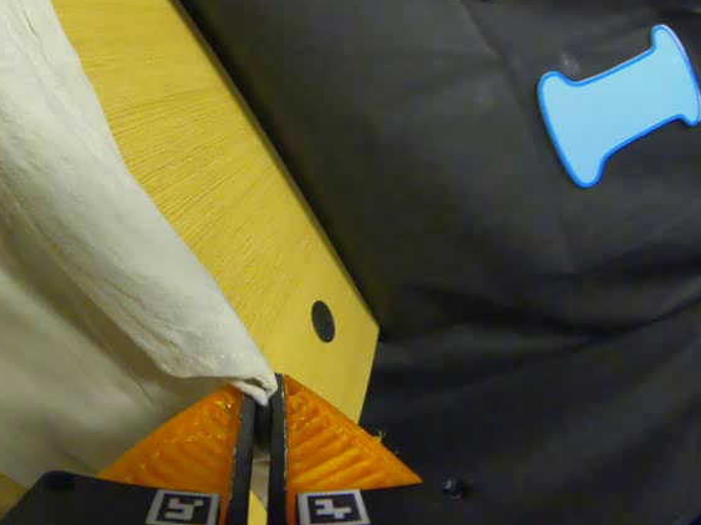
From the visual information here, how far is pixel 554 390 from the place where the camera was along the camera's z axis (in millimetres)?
658

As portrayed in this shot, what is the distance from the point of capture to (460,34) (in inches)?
14.86

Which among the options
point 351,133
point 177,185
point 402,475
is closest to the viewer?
point 402,475

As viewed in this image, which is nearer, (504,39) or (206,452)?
(206,452)

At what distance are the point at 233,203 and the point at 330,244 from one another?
232 mm

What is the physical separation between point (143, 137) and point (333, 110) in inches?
9.75

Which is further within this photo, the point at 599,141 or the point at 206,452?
the point at 599,141

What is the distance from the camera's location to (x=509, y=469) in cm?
59.9

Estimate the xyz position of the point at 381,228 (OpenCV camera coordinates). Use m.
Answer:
(0.044, -0.053, 0.553)

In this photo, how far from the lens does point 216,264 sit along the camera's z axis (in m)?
0.339

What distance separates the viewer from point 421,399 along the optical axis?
728mm

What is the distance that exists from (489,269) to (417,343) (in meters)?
0.202

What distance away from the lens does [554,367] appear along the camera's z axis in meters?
0.677

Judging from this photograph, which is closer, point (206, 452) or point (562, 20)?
point (206, 452)

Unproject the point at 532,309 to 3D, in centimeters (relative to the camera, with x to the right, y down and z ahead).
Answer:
(29.8, 9.2, 60.1)

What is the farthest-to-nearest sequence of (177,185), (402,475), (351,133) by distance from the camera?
(351,133) > (177,185) > (402,475)

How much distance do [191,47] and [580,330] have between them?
0.801 metres

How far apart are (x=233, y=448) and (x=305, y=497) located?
2.8cm

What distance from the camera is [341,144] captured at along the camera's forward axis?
19.27 inches

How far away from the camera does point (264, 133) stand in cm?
52.8

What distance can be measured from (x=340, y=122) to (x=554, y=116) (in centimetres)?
27.3

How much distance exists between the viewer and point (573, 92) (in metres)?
0.395

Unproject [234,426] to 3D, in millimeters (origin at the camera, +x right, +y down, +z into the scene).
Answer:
(-30, 54, 103)
